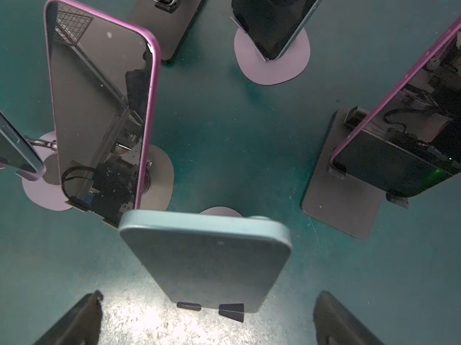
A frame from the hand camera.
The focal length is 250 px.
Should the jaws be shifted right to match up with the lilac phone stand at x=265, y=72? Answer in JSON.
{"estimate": true}

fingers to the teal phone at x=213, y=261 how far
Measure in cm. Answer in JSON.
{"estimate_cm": 2.0}

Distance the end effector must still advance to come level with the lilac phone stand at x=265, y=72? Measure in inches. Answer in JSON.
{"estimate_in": 9.2}

